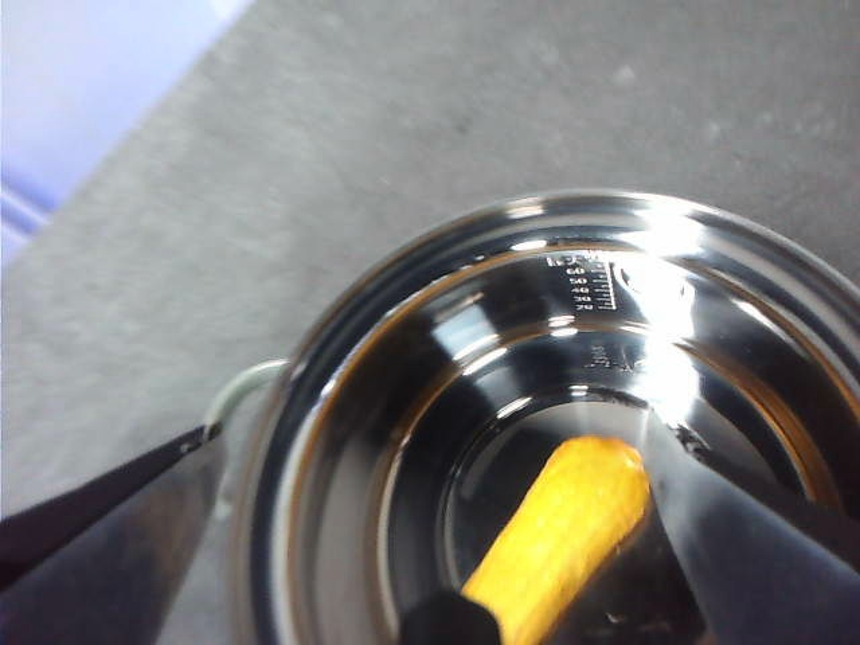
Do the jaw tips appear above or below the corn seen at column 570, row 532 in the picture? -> above
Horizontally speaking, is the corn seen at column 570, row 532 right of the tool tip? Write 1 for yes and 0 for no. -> 1
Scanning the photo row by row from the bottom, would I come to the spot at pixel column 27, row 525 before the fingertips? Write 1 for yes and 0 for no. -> 1
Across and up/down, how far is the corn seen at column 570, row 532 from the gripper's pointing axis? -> right: 5.0 cm; down: 8.8 cm
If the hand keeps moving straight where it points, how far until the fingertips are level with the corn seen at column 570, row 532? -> approx. 7.2 cm
